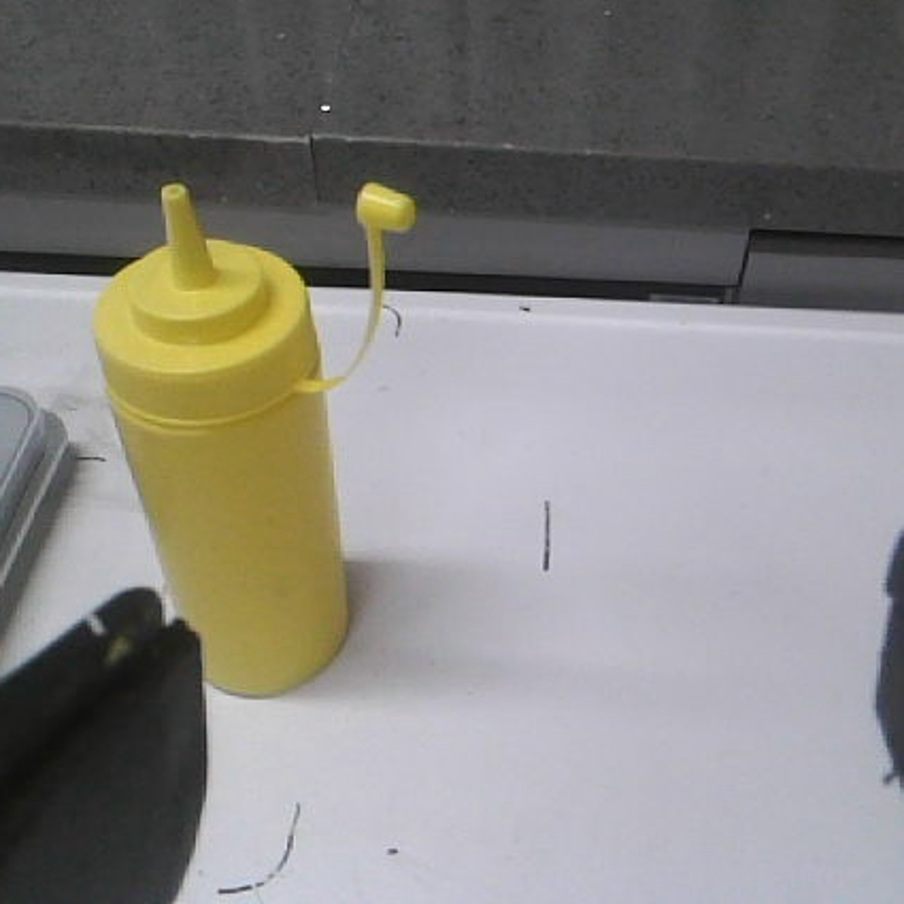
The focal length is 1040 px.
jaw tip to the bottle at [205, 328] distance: 196 millimetres
